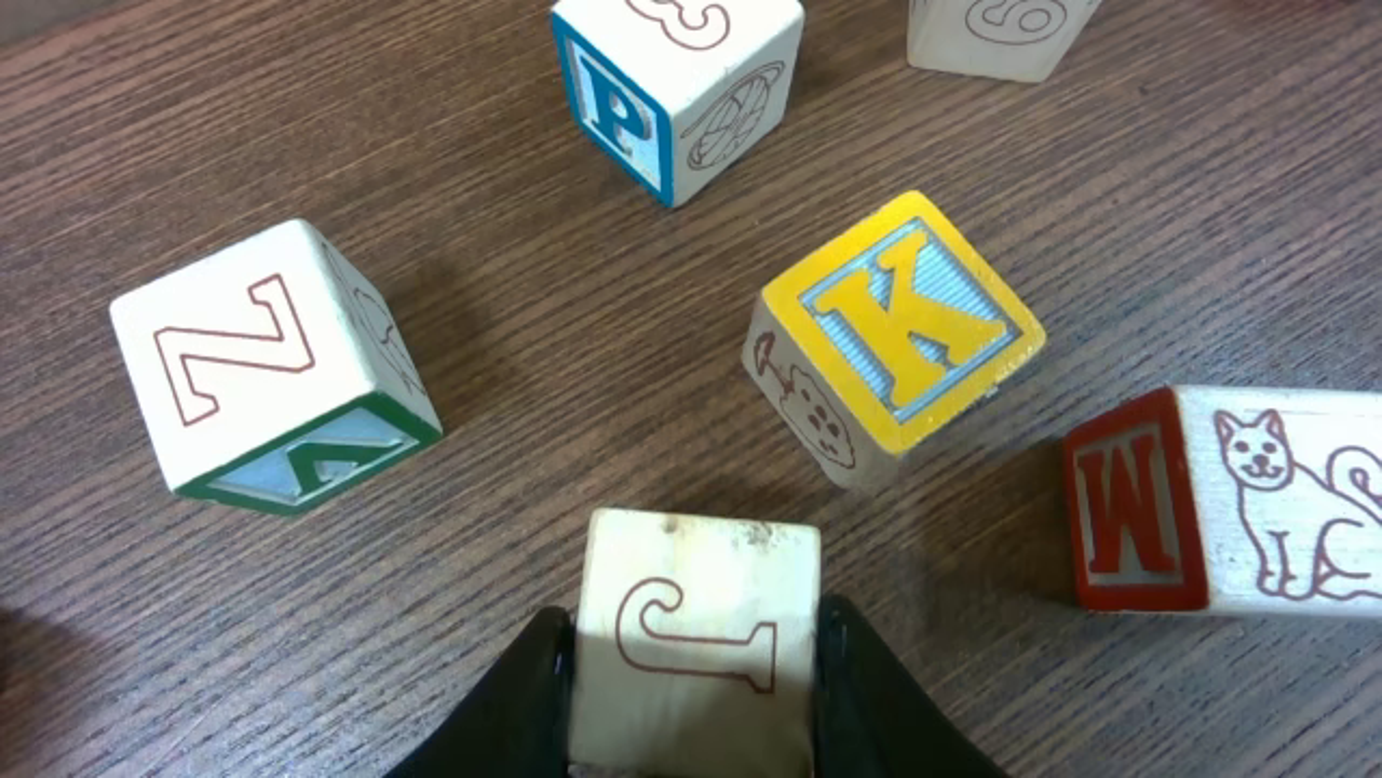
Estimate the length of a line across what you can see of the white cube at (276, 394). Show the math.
Physical span: about 4.1 cm
Endpoints: (214, 256), (324, 498)
Span in the image = sqrt((324 - 214)^2 + (498 - 256)^2) = 266 px
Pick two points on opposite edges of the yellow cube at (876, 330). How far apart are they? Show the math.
Physical span: about 3.0 cm
Endpoints: (812, 255), (951, 418)
Span in the image = sqrt((951 - 812)^2 + (418 - 255)^2) = 214 px
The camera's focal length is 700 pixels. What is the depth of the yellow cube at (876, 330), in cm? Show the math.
Distance from the camera = focal length * physical span / span in the image = 700 * 3.0 / 214 = 9.8 cm
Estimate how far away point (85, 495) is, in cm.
12.0
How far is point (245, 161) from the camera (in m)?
0.140
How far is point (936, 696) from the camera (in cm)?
11.2
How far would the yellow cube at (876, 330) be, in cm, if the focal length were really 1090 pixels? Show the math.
Distance from the camera = focal length * physical span / span in the image = 1090 * 3.0 / 214 = 15.3 cm
